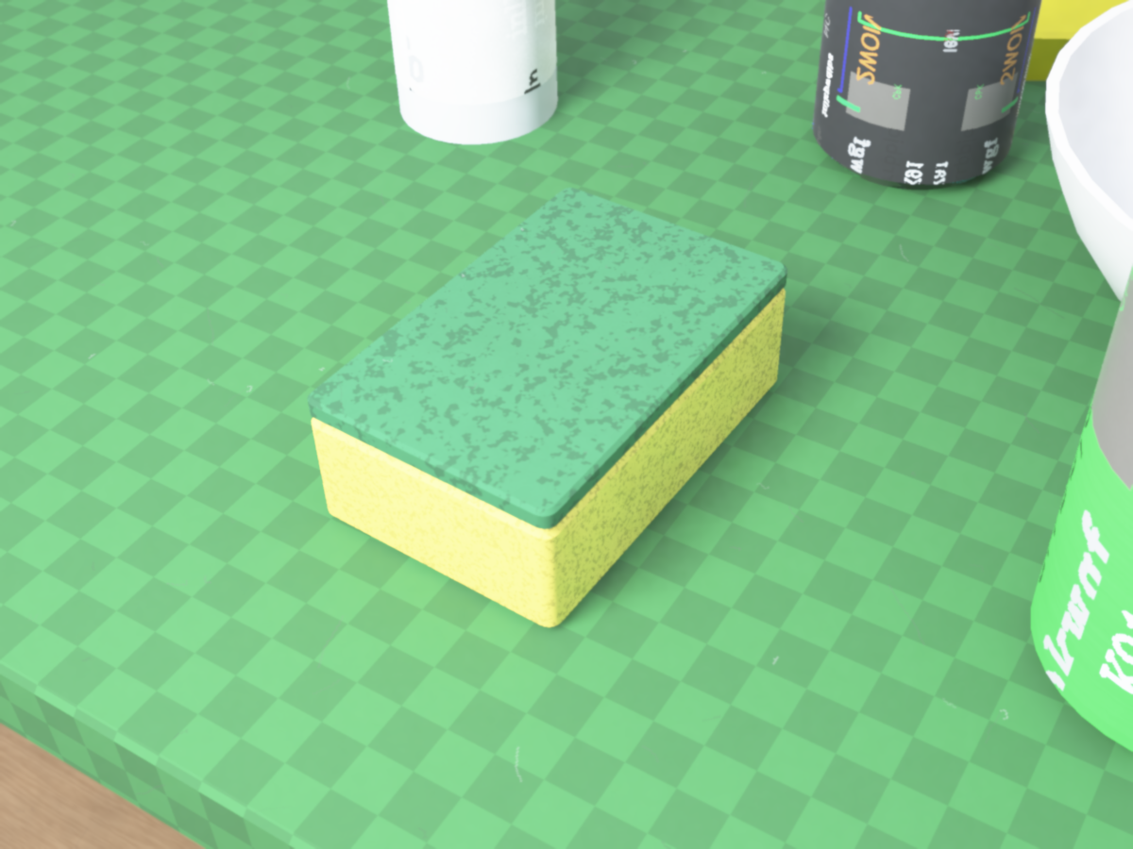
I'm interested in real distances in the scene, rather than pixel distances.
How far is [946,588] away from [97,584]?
0.655 feet

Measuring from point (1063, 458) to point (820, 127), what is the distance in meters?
0.151

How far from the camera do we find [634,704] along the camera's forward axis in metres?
0.309

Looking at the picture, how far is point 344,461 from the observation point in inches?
13.12

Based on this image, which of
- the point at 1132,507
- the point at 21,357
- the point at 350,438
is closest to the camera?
the point at 1132,507

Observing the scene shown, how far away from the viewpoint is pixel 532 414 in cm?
32.2

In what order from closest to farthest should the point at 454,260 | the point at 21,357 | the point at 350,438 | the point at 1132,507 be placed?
1. the point at 1132,507
2. the point at 350,438
3. the point at 21,357
4. the point at 454,260

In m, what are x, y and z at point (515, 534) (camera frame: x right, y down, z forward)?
(-0.011, 0.024, 0.308)

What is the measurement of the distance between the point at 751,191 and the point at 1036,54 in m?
0.126

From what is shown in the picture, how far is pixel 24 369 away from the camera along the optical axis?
0.399 meters

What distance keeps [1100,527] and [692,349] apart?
104 mm

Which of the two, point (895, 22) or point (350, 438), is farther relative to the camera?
point (895, 22)

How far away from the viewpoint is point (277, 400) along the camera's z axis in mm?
387

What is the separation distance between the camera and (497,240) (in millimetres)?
441

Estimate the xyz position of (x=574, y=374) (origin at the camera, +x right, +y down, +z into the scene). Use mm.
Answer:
(2, -12, 332)

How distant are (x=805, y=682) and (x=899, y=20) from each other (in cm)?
20.7

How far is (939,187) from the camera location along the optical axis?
17.85 inches

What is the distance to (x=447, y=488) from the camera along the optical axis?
0.315 m

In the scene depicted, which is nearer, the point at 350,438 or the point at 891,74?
the point at 350,438

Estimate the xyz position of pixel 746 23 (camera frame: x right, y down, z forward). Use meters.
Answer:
(0.068, -0.153, 0.544)

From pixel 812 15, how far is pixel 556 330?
262 mm

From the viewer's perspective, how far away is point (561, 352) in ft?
1.109

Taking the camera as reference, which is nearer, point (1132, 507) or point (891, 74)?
point (1132, 507)
